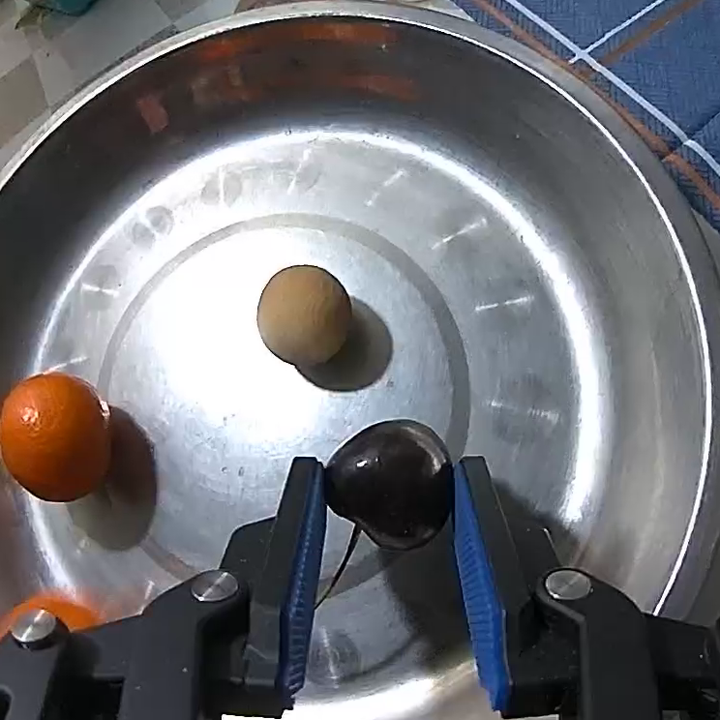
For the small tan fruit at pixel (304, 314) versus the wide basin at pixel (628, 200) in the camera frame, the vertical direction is down.
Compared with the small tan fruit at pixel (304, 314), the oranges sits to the left in the photo.
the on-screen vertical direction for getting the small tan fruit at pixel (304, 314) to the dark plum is down
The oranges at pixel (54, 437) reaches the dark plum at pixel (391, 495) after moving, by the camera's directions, 3.5in to the right, 0.2in down and 0.8in back.
